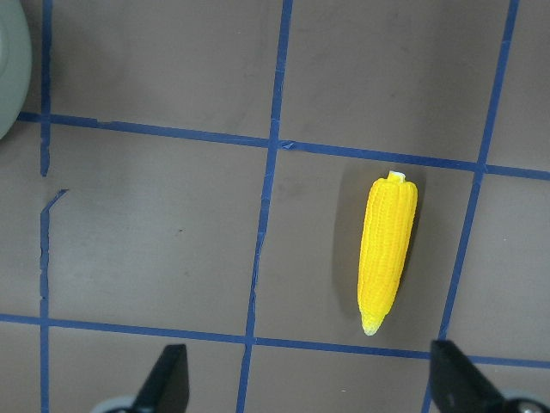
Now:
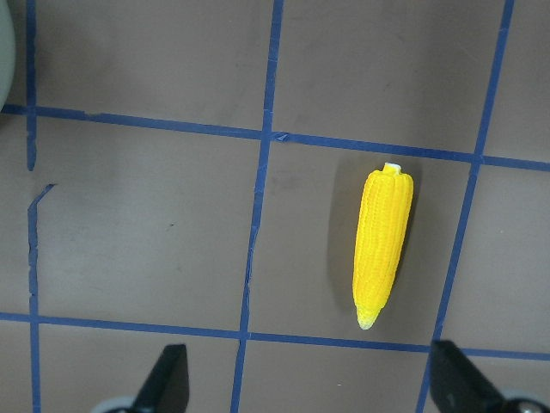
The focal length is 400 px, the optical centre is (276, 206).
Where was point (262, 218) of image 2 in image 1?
[268, 225]
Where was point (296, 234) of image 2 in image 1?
[301, 240]
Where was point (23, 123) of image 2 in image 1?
[37, 130]
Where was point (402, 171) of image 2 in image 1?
[406, 179]
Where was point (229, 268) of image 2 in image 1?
[236, 273]
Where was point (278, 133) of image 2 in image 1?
[285, 142]
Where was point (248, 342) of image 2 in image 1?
[254, 346]
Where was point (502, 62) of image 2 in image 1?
[504, 73]
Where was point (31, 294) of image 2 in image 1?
[42, 297]
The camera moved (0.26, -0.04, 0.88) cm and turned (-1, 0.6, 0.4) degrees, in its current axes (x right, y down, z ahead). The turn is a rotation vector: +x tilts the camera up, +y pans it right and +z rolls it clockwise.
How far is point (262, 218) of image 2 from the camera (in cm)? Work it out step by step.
In image 1: (268, 225)
Lens distortion: small
With the camera's turn undone = (268, 225) rotated by (1, -0.6, -0.4) degrees = (264, 218)
Shift in x = 264 − 262 = 2 px, too small to triangulate
Estimated depth ≈ 45.0 cm
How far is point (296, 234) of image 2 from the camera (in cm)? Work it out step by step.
In image 1: (301, 240)
Lens distortion: small
With the camera's turn undone = (301, 240) rotated by (1, -0.6, -0.4) degrees = (297, 233)
Shift in x = 297 − 296 = 1 px, too small to triangulate
Estimated depth ≈ 45.6 cm
